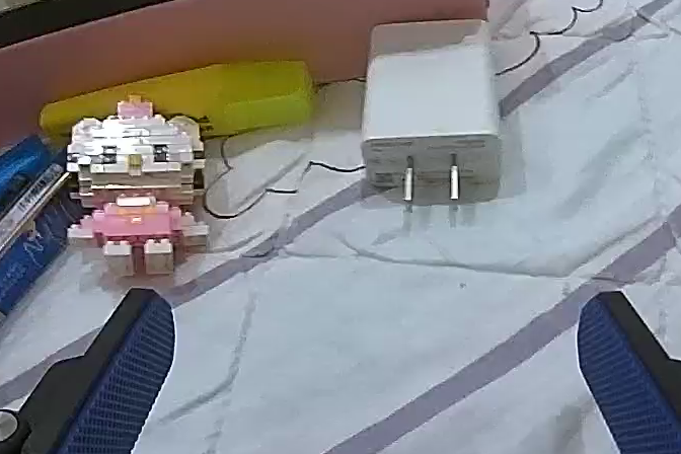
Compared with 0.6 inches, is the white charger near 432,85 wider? Yep
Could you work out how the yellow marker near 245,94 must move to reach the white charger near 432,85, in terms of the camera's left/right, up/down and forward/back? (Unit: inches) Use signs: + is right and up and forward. 2.3, 0.0, -0.8
